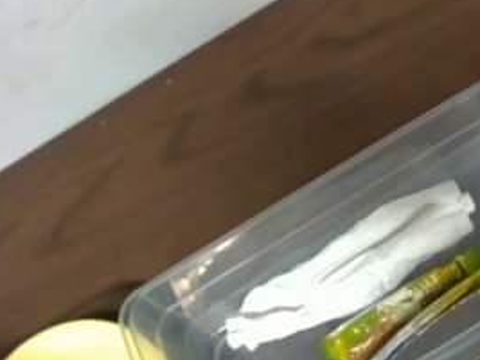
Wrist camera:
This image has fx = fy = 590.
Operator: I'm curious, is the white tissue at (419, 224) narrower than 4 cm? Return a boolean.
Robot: False
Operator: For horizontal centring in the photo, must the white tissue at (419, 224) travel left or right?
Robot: left
